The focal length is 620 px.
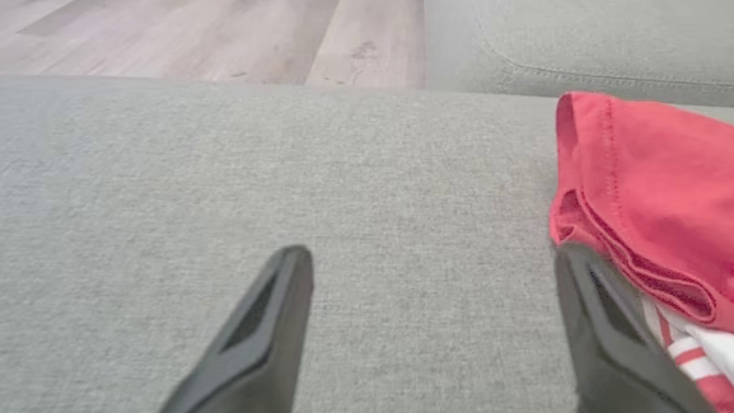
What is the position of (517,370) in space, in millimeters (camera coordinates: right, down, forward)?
(48, 52, 194)

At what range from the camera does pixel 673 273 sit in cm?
20.2

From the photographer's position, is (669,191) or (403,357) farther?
(669,191)

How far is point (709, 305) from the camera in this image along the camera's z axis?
187 millimetres

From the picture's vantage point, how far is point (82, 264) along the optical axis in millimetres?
239

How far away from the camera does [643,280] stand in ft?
0.667

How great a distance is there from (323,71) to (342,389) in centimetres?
128.9

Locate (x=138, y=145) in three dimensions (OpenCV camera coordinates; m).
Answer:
(-0.114, -0.031, 0.323)

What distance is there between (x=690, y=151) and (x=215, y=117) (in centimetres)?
24.8

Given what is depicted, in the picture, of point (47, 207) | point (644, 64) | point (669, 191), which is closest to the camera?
point (669, 191)

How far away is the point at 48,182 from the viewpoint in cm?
29.1

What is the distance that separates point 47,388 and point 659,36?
2.025ft

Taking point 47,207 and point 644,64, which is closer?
point 47,207

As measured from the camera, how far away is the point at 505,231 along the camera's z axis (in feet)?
0.836

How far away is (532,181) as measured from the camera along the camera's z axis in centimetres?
29.1

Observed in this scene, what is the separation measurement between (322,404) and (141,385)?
0.180 feet

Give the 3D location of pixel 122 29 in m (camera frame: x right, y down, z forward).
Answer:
(-0.606, -0.443, 1.614)

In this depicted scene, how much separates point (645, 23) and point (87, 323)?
0.614 m

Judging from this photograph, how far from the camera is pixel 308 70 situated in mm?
1430

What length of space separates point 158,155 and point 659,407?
0.284m

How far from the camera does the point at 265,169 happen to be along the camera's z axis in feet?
0.980

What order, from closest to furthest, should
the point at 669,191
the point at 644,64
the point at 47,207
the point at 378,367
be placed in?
the point at 378,367, the point at 669,191, the point at 47,207, the point at 644,64
